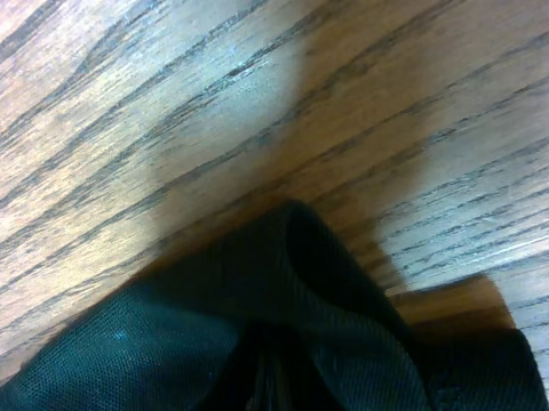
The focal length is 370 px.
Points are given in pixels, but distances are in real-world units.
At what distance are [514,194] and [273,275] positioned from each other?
5.0cm

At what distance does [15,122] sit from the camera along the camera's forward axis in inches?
3.06

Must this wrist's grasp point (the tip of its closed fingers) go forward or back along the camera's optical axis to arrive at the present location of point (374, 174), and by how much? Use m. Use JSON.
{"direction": "back", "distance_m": 0.021}

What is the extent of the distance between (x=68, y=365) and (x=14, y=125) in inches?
2.82

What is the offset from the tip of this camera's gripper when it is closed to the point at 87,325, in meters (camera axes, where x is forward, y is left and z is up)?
(0.005, 0.049, 0.001)

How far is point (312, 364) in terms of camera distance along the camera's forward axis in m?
0.068

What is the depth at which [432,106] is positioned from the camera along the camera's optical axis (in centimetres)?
6.7

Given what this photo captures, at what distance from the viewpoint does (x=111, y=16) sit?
6.6 centimetres

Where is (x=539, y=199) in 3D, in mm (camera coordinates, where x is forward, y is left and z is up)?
(72, -52, 1)

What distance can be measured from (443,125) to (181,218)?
2.25 inches

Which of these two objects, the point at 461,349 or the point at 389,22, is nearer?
the point at 389,22

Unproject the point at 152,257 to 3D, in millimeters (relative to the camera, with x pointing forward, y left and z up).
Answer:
(90, 30, -13)

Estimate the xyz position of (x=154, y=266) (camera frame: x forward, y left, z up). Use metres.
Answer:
(0.091, 0.030, -0.015)

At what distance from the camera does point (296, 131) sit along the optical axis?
72 mm

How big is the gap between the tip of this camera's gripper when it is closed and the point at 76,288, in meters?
0.053

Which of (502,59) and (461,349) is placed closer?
(502,59)

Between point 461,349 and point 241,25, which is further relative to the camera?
point 461,349

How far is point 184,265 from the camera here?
87mm

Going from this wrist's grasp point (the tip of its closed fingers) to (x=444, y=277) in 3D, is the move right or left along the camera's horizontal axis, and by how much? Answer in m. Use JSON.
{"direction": "right", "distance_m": 0.040}

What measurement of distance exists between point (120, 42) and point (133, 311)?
0.064m

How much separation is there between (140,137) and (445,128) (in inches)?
2.35

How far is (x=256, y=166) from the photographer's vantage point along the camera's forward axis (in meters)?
0.076

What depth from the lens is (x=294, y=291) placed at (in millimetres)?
80

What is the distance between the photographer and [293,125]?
71 mm
